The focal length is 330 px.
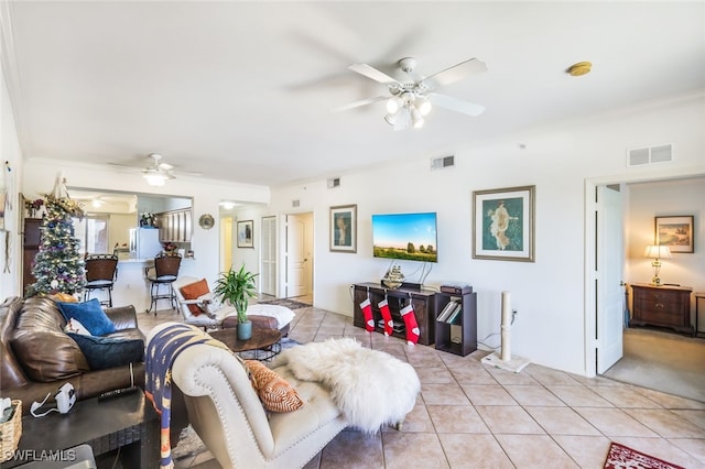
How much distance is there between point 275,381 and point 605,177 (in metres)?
3.48

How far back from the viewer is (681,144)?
9.25 ft

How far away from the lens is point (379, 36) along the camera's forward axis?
1.97 metres

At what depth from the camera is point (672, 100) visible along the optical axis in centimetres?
279

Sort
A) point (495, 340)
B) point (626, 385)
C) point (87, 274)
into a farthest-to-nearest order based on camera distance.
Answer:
point (87, 274)
point (495, 340)
point (626, 385)

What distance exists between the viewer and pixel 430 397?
2855mm

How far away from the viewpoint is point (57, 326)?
98.7 inches

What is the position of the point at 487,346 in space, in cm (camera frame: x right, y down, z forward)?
(167, 138, 405)

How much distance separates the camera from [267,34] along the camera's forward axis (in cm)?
195

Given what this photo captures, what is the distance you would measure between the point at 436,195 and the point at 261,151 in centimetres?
249

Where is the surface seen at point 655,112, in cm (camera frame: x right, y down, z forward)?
(271, -109, 292)

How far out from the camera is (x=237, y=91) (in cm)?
270

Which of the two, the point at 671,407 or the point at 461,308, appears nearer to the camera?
the point at 671,407

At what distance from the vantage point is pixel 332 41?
202 cm

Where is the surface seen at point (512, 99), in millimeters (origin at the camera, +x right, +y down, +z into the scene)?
(1399, -1178, 2863)

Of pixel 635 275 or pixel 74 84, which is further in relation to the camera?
pixel 635 275

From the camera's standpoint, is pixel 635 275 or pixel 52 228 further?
pixel 635 275

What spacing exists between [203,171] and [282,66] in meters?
4.08

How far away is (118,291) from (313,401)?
575cm

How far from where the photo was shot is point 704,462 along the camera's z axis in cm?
203

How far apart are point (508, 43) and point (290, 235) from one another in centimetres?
604

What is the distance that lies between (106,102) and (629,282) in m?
7.41

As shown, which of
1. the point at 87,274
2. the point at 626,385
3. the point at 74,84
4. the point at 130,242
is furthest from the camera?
the point at 130,242
